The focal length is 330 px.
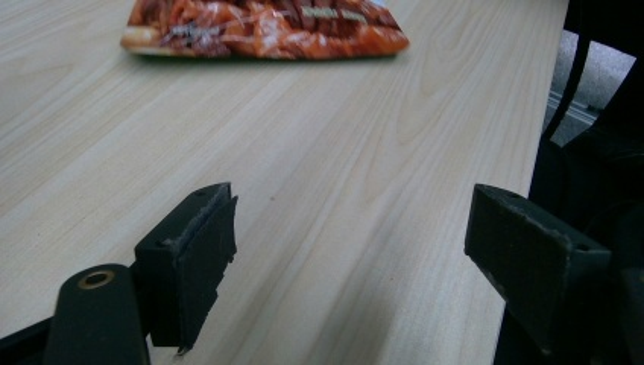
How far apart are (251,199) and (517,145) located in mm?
147

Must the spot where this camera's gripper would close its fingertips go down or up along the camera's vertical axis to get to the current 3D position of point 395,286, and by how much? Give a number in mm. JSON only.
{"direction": "down", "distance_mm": 35}

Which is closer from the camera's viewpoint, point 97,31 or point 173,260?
point 173,260

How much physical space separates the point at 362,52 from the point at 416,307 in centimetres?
14.3

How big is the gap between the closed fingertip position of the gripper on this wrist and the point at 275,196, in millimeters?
45

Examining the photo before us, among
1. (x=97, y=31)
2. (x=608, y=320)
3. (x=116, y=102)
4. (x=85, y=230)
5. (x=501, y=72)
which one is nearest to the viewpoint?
(x=608, y=320)

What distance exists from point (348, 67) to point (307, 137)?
6.0 cm

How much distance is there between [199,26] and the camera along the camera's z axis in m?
0.177

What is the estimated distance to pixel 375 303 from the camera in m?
0.129

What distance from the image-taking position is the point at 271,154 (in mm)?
158

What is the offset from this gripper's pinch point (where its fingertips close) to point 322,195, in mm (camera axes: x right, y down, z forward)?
(-9, -2, 37)

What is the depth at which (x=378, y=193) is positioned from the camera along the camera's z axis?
0.508 feet

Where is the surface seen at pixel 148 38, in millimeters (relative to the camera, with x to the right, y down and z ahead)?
(-90, -75, 170)

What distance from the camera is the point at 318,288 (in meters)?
0.129

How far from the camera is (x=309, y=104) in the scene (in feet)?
0.584

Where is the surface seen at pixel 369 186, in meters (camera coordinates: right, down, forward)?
(0.022, 0.002, 0.156)

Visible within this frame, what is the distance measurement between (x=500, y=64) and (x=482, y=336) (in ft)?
0.574

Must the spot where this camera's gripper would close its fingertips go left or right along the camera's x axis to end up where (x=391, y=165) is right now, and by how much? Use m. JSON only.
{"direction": "right", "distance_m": 0.025}

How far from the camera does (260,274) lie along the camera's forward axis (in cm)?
12.9

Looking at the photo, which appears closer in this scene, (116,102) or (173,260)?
(173,260)

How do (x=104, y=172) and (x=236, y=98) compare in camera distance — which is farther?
(x=236, y=98)

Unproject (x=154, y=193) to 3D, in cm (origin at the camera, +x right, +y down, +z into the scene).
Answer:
(-7.2, 0.5, 14.1)

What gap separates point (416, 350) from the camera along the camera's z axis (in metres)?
0.122

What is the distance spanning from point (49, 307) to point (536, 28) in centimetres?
33.2

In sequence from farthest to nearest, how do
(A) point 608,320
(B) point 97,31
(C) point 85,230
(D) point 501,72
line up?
(D) point 501,72 > (B) point 97,31 > (C) point 85,230 > (A) point 608,320

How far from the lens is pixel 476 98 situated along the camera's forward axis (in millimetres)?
198

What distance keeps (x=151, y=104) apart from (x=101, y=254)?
78mm
